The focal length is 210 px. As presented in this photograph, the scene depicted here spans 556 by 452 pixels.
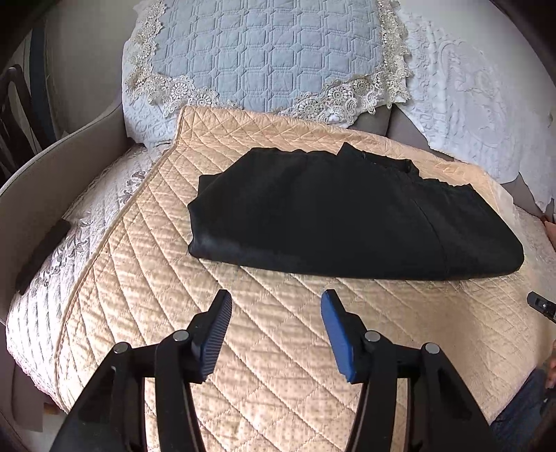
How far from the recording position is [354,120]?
1.360ft

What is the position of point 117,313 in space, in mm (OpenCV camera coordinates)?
(-150, 72, 153)

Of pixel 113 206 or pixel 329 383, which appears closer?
pixel 329 383

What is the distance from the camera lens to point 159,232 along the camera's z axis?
0.231 meters

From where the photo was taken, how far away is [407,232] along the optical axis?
0.792 ft

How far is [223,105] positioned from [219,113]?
4.3 centimetres

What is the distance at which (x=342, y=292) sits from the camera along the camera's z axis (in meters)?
0.196

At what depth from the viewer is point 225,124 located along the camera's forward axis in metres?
0.393

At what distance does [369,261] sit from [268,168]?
0.199 metres

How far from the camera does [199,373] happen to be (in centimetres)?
6.0

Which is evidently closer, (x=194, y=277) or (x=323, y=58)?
(x=194, y=277)

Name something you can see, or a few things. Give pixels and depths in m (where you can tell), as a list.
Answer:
- blue lace-trimmed cushion (264, 56)
- black garment (347, 219): 0.254 m

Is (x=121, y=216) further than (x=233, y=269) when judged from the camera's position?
Yes

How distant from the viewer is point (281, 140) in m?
0.427

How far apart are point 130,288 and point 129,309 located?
2.4cm

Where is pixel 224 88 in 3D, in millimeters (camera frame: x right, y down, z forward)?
(-115, -336, 388)

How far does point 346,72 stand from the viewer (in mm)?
351

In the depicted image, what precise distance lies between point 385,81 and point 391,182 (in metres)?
0.286
